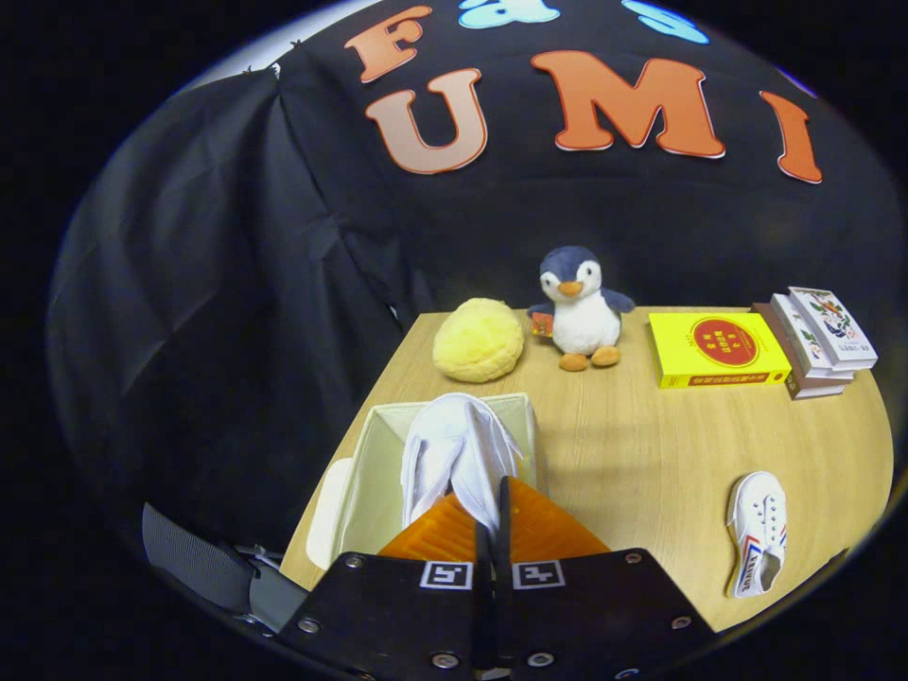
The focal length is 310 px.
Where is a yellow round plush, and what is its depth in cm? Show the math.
Location: (480, 337)
Edges: (442, 322), (517, 360)
Span in the image = √((517 − 442)² + (360 − 322)²) = 84 px
Physical span ≈ 15.1 cm
Depth = focal length × physical span / span in the image = 310 × 15.1 / 84 = 55.7 cm
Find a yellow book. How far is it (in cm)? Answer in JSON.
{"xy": [715, 346], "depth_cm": 45.3}
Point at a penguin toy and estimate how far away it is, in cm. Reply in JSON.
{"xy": [584, 308], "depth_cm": 50.0}
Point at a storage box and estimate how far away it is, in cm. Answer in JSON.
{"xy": [357, 507], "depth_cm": 26.2}
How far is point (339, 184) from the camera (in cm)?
70.7
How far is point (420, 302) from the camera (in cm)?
105.9
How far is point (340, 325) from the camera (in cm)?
92.7
